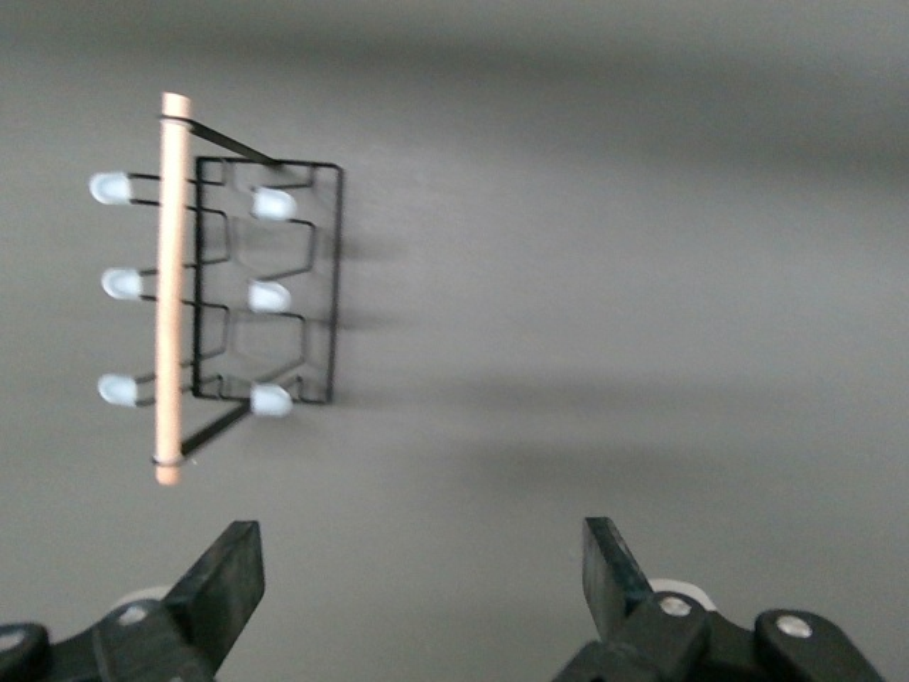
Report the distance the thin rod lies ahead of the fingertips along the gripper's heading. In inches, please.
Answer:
7.8 inches
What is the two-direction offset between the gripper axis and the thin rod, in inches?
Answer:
6.9 inches left; 3.4 inches up
